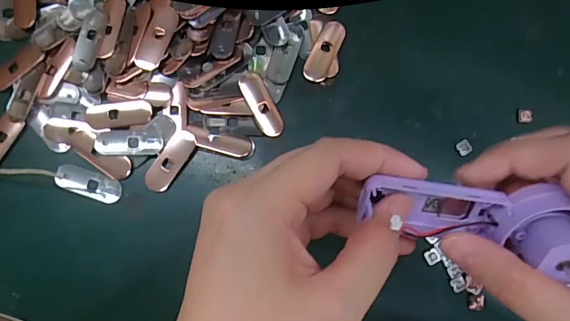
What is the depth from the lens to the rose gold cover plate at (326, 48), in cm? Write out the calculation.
Opposite edges: (342, 24), (314, 82)
True size parallel to the image plane ≈ 4.9 cm
Size in the image = √((342 - 314)² + (82 - 24)²) = 64 px
Focal length ≈ 430 px
Depth = focal length × true size / size in the image = 430 × 4.9 / 64 = 32.9 cm
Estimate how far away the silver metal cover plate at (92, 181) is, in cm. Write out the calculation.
Opposite edges: (55, 172), (121, 194)
True size parallel to the image plane ≈ 5.2 cm
Size in the image = √((121 - 55)² + (194 - 172)²) = 70 px
Depth = focal length × true size / size in the image = 430 × 5.2 / 70 = 31.9 cm
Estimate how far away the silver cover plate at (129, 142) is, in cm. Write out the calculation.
Opposite edges: (94, 142), (164, 142)
True size parallel to the image plane ≈ 5.2 cm
Size in the image = 164 - 94 = 70 px
Depth = focal length × true size / size in the image = 430 × 5.2 / 70 = 31.9 cm
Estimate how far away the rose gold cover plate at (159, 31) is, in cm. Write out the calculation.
Opposite edges: (171, 1), (143, 69)
True size parallel to the image plane ≈ 5.5 cm
Size in the image = √((171 - 143)² + (69 - 1)²) = 74 px
Depth = focal length × true size / size in the image = 430 × 5.5 / 74 = 32.0 cm
